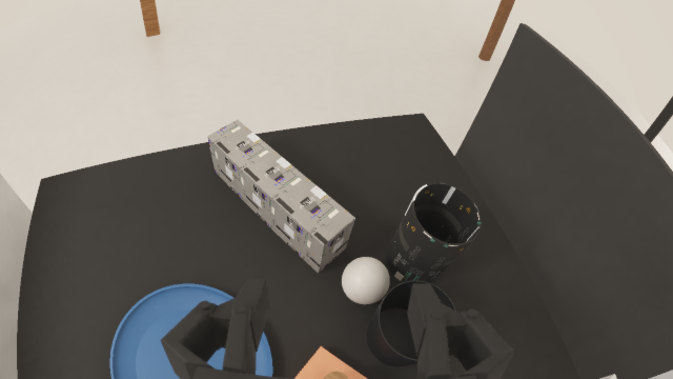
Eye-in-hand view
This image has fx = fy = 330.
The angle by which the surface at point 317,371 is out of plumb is 90°.
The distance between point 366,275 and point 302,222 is 91 mm.
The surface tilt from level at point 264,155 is 0°.
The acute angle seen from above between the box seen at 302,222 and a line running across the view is 43°.
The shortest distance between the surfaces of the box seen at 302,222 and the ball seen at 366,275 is 24 mm.
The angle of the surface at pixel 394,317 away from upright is 90°.
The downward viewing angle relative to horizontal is 51°.
